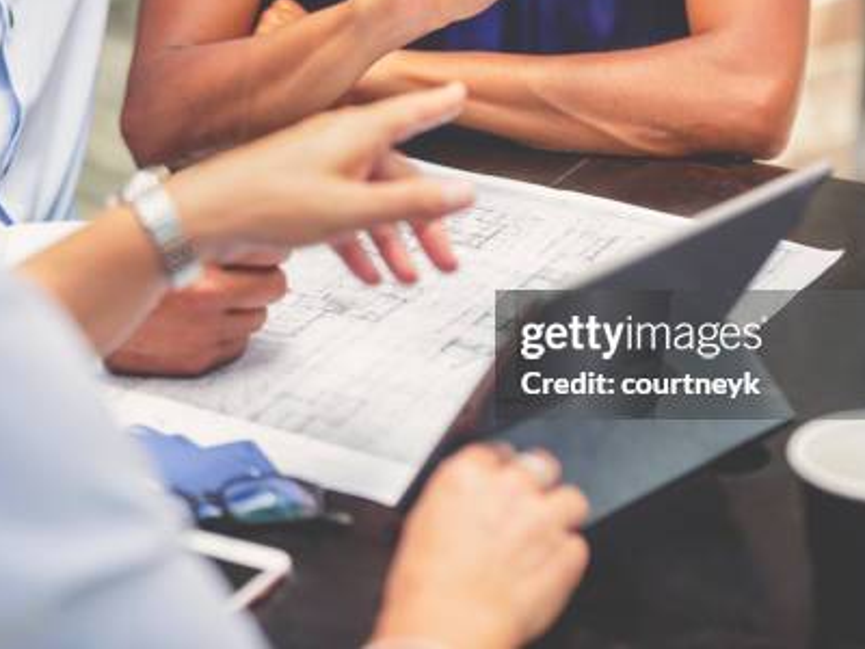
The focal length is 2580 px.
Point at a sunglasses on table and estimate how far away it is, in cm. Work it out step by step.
Location: (262, 502)
Endpoints: (174, 492), (351, 518)
Apparent span = √((351 − 174)² + (518 − 492)²) = 179 px
Real span ≈ 9.7 cm
Depth = focal length × real span / apparent span = 2580 × 9.7 / 179 = 139.8 cm
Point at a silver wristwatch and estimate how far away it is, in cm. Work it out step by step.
Location: (163, 226)
Endpoints: (139, 171), (191, 284)
Apparent span = √((191 − 139)² + (284 − 171)²) = 124 px
Real span ≈ 6.9 cm
Depth = focal length × real span / apparent span = 2580 × 6.9 / 124 = 143.6 cm
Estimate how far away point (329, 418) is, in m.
1.49
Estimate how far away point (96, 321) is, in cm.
143.6
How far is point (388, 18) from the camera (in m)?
1.86
